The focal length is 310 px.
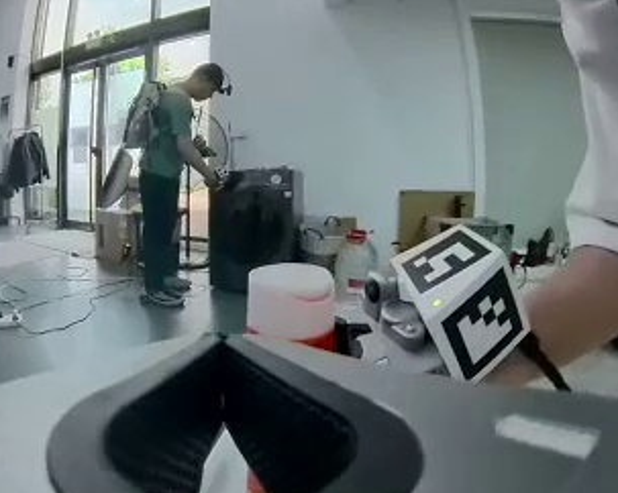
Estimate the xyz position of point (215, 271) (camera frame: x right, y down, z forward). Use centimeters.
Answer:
(-66.4, 19.8, 217.3)

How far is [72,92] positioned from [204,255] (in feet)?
10.180

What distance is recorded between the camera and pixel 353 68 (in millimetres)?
2491

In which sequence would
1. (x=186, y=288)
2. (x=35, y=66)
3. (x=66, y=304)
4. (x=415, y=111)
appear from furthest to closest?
1. (x=35, y=66)
2. (x=415, y=111)
3. (x=186, y=288)
4. (x=66, y=304)

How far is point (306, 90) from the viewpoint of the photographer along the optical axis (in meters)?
2.570

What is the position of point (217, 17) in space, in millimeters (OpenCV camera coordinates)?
(-805, -2298, 2452)

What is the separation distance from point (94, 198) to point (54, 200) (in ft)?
2.907

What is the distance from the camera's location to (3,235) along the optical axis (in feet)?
8.688

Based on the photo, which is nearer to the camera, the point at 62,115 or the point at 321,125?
the point at 321,125

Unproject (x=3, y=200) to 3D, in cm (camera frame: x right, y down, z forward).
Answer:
(-455.9, -50.6, 314.8)

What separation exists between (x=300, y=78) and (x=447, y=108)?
131.1cm

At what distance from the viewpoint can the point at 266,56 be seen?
2519 mm

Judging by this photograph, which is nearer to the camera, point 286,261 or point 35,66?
point 286,261

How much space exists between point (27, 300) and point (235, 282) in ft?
4.621

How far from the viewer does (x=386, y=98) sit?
2529mm

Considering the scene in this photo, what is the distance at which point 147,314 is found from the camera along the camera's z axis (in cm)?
163.8

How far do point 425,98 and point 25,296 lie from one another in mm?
3404

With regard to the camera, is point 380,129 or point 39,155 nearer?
point 380,129

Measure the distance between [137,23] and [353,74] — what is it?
9.108ft

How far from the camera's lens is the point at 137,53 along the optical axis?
283.8 centimetres

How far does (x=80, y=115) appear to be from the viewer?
3.074 meters

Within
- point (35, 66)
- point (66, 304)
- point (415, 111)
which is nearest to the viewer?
point (66, 304)

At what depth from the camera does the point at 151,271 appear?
1.845m
